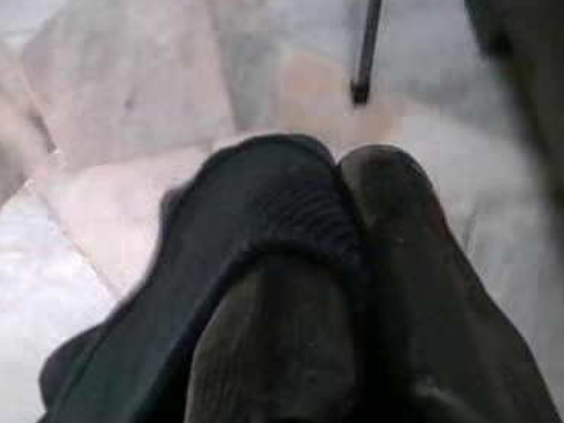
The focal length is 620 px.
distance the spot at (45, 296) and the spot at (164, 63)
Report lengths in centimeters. Roughly 36.5 centimeters.
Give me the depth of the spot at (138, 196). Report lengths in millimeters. Roughly 786 millimeters.
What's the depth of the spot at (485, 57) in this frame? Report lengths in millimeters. Roughly 968 millimeters.
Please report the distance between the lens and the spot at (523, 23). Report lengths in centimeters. Roughly 83.9 centimeters.
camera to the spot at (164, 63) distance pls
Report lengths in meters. Roughly 0.874 meters.
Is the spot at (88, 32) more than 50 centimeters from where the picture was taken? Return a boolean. True
